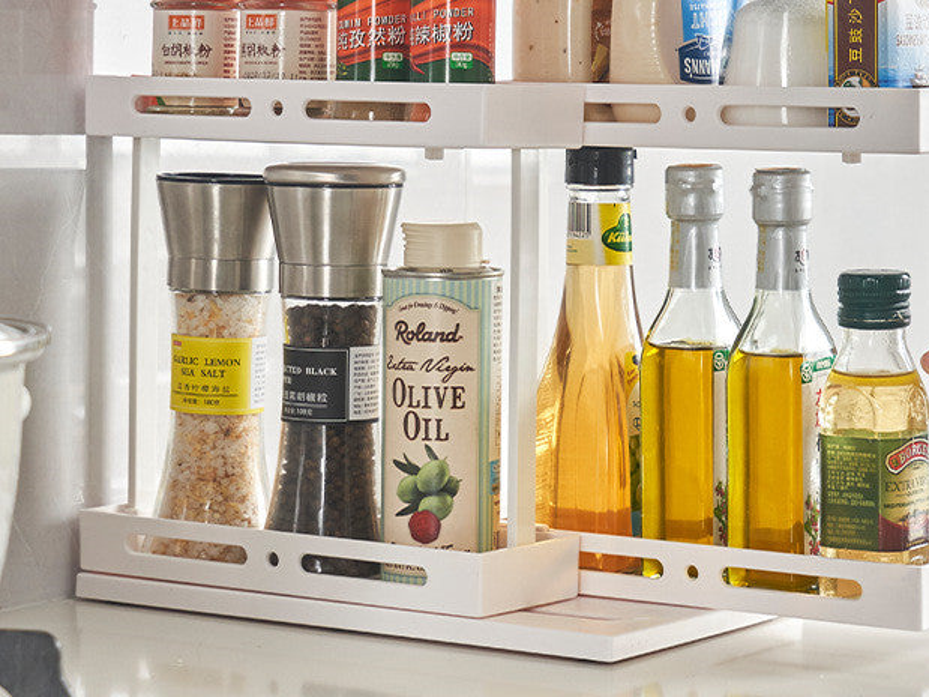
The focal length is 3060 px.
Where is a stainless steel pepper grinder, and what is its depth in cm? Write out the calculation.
Location: (332, 347)
Endpoints: (329, 573), (335, 164)
Size in pixels = sqrt((335 - 329)^2 + (573 - 164)^2) = 409 px
Physical size: about 20.1 cm
Distance = focal length * physical size / size in pixels = 3060 * 20.1 / 409 = 150.4 cm
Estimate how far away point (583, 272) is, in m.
1.551
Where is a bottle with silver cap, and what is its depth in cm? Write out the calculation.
Location: (778, 386)
Endpoints: (772, 588), (787, 167)
Size in pixels = sqrt((787 - 772)^2 + (588 - 167)^2) = 421 px
Physical size: about 20.2 cm
Distance = focal length * physical size / size in pixels = 3060 * 20.2 / 421 = 146.8 cm
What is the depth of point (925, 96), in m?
1.423
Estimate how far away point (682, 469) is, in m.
1.512
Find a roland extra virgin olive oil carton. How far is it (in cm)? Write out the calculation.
Location: (440, 394)
Endpoints: (416, 580), (443, 226)
Size in pixels = sqrt((443 - 416)^2 + (580 - 226)^2) = 355 px
Physical size: about 17.2 cm
Distance = focal length * physical size / size in pixels = 3060 * 17.2 / 355 = 148.3 cm
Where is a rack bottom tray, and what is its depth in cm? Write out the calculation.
Location: (496, 633)
Endpoints: (75, 591), (766, 621)
Size in pixels = sqrt((766 - 75)^2 + (621 - 591)^2) = 692 px
Physical size: about 33.6 cm
Distance = focal length * physical size / size in pixels = 3060 * 33.6 / 692 = 148.6 cm
